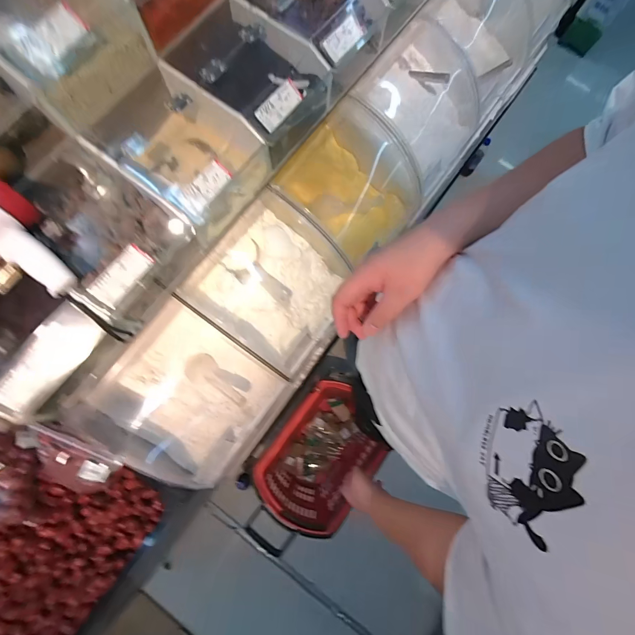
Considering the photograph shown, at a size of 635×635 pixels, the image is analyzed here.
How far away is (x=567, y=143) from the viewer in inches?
14.89

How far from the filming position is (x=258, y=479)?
1.122 metres

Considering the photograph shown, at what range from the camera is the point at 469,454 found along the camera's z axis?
245 mm

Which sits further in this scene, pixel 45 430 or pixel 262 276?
pixel 262 276

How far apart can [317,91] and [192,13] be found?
28.4cm

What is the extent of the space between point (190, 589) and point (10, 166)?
5.439 ft

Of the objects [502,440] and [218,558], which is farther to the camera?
[218,558]

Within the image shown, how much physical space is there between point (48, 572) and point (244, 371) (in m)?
0.495

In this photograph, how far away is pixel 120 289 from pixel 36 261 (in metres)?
0.108

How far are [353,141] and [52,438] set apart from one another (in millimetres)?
918

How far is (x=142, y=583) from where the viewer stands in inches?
51.18

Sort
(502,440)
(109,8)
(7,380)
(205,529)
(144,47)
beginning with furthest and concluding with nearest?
1. (205,529)
2. (144,47)
3. (109,8)
4. (7,380)
5. (502,440)

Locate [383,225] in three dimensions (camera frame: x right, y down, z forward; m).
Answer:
(0.192, -0.267, 0.982)

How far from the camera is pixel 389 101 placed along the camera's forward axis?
2.809 feet

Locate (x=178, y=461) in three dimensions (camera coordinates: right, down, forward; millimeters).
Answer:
(-314, 325, 763)

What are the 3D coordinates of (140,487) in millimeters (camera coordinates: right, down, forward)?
(-348, 334, 664)

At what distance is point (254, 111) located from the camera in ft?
1.939

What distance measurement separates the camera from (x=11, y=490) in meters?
0.546

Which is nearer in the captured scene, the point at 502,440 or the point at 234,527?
the point at 502,440

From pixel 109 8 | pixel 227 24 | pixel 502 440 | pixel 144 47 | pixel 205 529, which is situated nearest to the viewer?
pixel 502 440

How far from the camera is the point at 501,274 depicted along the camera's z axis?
268 millimetres

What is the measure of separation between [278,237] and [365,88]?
41.9cm

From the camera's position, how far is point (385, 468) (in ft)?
2.907
